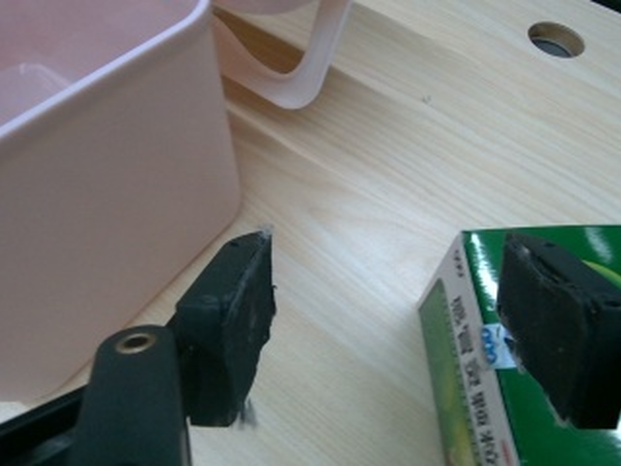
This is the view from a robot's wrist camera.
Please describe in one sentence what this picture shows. The picture shows two dark gripper fingers above a light wood-grain surface, with a pale pink plastic container on the left and a green box with printed text on the right.
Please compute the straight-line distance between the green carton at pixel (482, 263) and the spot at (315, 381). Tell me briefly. Best guess: 10.1 centimeters.
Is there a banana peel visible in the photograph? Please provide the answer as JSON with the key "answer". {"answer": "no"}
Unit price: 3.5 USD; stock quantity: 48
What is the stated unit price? The stated unit price is 3.5 USD.
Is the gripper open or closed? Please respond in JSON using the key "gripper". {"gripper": "open"}
